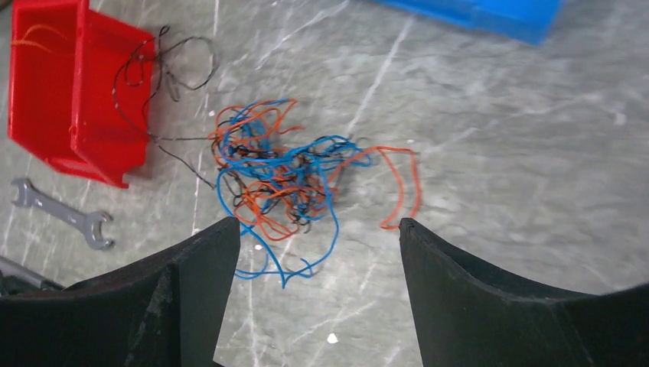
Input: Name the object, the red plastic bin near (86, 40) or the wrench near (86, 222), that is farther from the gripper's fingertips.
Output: wrench
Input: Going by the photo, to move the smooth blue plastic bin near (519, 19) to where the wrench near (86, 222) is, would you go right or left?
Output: left
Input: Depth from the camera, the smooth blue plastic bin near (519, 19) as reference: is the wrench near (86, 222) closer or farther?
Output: farther
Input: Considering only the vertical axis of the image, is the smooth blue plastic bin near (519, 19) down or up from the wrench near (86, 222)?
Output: up
